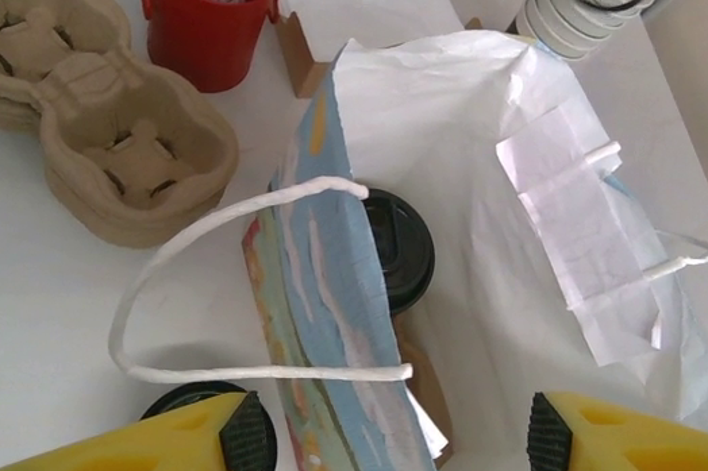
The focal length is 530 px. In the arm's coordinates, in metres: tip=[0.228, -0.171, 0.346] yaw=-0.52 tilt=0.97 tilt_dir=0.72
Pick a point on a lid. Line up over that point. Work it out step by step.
Lid: pixel (401, 235)
Going straight down, the gripper lands at: (190, 460)
Offset right in the image ≈ 0.100 m
Offset up in the image ≈ 0.133 m
Image right, in the arm's axes = (cos(yaw), sin(yaw)) = (cos(-0.52), sin(-0.52)) = (0.868, -0.497)
Image up, in the arm's axes = (-sin(yaw), cos(yaw)) = (0.497, 0.868)
Move = offset right * image right + offset up * image up = 0.100 * (0.868, -0.497) + 0.133 * (0.497, 0.868) = (0.153, 0.066) m
New position = tip + move = (0.228, -0.171) + (0.153, 0.066) = (0.381, -0.105) m
Distance to move = sqrt(0.153^2 + 0.066^2) = 0.167 m
Lined up before the move (within 0.02 m)? 0.167 >= 0.02, so no
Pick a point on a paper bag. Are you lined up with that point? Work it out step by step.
Paper bag: pixel (410, 120)
Going straight down, the gripper lands at: (190, 460)
Offset right in the image ≈ 0.080 m
Offset up in the image ≈ 0.183 m
Image right, in the arm's axes = (cos(yaw), sin(yaw)) = (cos(-0.52), sin(-0.52)) = (0.868, -0.497)
Image up, in the arm's axes = (-sin(yaw), cos(yaw)) = (0.497, 0.868)
Move = offset right * image right + offset up * image up = 0.080 * (0.868, -0.497) + 0.183 * (0.497, 0.868) = (0.160, 0.119) m
New position = tip + move = (0.228, -0.171) + (0.160, 0.119) = (0.388, -0.052) m
Distance to move = sqrt(0.160^2 + 0.119^2) = 0.199 m
Lined up (within 0.02 m)? 0.199 >= 0.02, so no
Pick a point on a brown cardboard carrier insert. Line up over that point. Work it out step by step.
Brown cardboard carrier insert: pixel (139, 150)
Going straight down, the gripper lands at: (190, 460)
Offset right in the image ≈ -0.070 m
Offset up in the image ≈ 0.201 m
Image right, in the arm's axes = (cos(yaw), sin(yaw)) = (cos(-0.52), sin(-0.52)) = (0.868, -0.497)
Image up, in the arm's axes = (-sin(yaw), cos(yaw)) = (0.497, 0.868)
Move = offset right * image right + offset up * image up = -0.070 * (0.868, -0.497) + 0.201 * (0.497, 0.868) = (0.039, 0.209) m
New position = tip + move = (0.228, -0.171) + (0.039, 0.209) = (0.267, 0.038) m
Distance to move = sqrt(0.039^2 + 0.209^2) = 0.213 m
Lined up before the move (within 0.02 m)? 0.213 >= 0.02, so no
